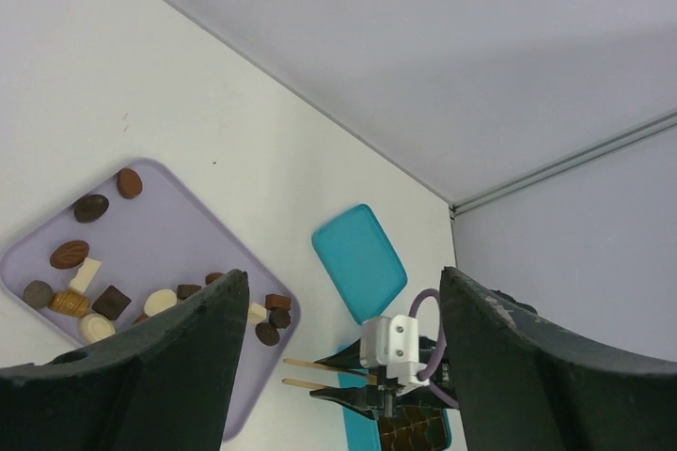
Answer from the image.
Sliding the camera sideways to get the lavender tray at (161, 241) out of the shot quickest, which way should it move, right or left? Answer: right
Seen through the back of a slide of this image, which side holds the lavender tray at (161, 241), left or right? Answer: right
